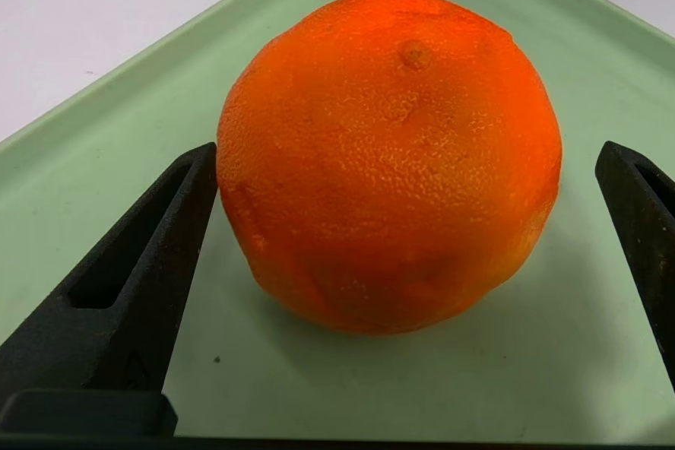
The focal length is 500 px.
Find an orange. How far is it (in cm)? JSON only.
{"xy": [391, 162], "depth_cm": 8.3}
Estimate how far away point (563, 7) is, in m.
0.194
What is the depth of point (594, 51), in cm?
18.9
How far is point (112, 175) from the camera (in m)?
0.154
